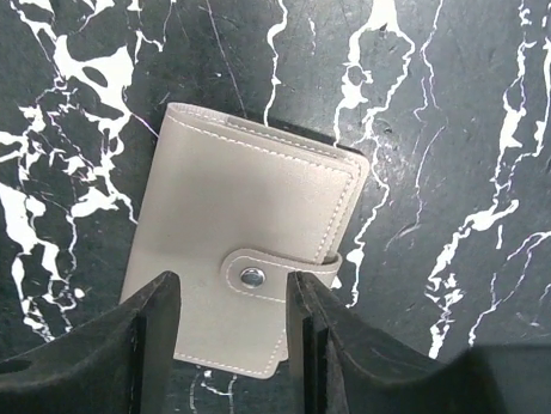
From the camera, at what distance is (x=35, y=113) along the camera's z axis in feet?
0.560

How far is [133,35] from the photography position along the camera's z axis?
16.3 centimetres

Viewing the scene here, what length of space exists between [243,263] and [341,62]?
8.3cm

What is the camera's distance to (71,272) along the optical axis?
198 mm

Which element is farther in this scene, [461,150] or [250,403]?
[250,403]

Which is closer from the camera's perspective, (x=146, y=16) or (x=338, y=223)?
(x=146, y=16)

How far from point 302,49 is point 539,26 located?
0.085 meters

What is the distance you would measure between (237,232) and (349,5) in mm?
90

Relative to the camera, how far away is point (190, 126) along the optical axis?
0.546 feet

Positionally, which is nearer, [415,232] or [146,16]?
[146,16]

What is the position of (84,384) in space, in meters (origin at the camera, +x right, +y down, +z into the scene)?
(-0.026, 0.024, 0.062)

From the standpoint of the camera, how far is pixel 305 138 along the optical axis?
7.18 inches

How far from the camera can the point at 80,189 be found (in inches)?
7.22

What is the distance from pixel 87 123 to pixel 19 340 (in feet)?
0.364

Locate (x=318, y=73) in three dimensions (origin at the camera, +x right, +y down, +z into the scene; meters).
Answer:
(0.015, -0.048, 0.174)

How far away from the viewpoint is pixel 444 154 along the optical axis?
0.190 m

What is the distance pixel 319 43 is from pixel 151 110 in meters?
0.066

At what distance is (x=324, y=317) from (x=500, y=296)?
0.154m

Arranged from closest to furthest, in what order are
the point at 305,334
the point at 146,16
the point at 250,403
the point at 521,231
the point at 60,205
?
the point at 305,334 < the point at 146,16 < the point at 60,205 < the point at 521,231 < the point at 250,403

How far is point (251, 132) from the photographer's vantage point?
0.561ft

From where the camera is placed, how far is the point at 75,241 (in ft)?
0.631

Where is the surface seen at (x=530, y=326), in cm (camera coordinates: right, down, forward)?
(12.3, 5.8, 22.9)

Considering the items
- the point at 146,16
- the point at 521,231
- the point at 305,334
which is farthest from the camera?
the point at 521,231
